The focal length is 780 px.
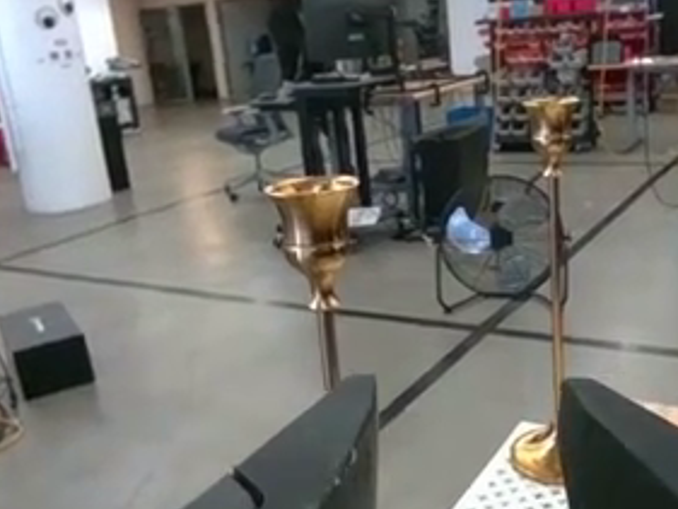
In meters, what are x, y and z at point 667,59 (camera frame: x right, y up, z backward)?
(2.277, 1.355, -5.270)

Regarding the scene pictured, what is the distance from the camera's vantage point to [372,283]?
3.70 metres

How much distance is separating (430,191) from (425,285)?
0.67m

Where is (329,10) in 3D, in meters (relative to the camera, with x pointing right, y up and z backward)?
(-0.039, 1.149, -3.728)

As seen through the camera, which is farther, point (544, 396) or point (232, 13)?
point (232, 13)

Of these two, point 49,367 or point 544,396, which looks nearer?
point 544,396

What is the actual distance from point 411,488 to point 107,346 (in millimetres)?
1746

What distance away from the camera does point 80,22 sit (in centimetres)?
576.2

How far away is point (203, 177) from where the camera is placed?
19.790ft

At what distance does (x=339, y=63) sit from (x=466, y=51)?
2.15m

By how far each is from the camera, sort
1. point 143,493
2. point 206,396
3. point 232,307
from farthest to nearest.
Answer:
point 232,307
point 206,396
point 143,493

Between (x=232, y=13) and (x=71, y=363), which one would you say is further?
(x=232, y=13)

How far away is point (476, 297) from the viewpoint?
3.38m

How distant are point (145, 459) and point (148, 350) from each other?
863 mm

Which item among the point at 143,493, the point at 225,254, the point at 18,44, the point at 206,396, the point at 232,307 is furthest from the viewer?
the point at 18,44

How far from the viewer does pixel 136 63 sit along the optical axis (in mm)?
6029

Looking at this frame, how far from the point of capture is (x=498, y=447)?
2.28m

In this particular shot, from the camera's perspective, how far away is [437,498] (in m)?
2.09

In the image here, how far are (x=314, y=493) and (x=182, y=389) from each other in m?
2.95

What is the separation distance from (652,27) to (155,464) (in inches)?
180.05

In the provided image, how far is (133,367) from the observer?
315.2 cm

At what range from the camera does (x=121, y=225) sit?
5281mm

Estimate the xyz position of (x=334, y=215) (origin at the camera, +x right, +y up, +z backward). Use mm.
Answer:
(-1, 13, -268)
